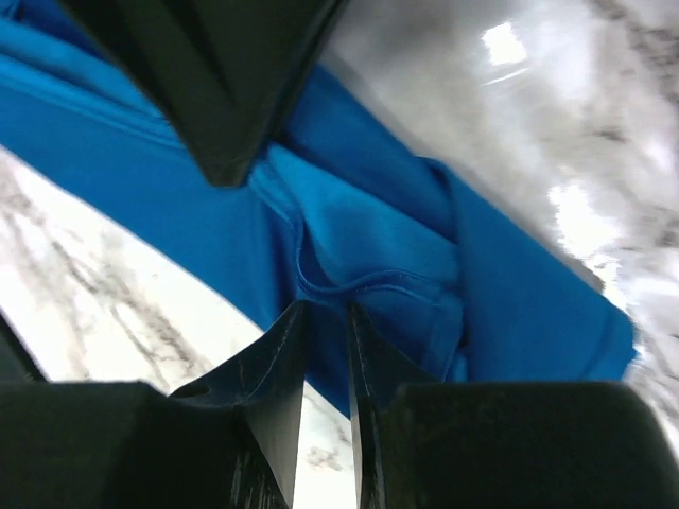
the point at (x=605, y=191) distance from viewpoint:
4.8 inches.
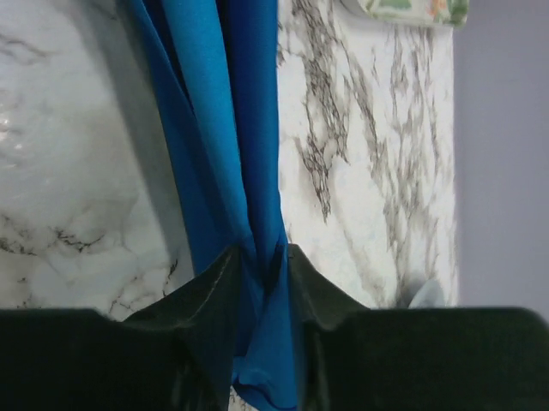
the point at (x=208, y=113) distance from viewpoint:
5.2 inches.
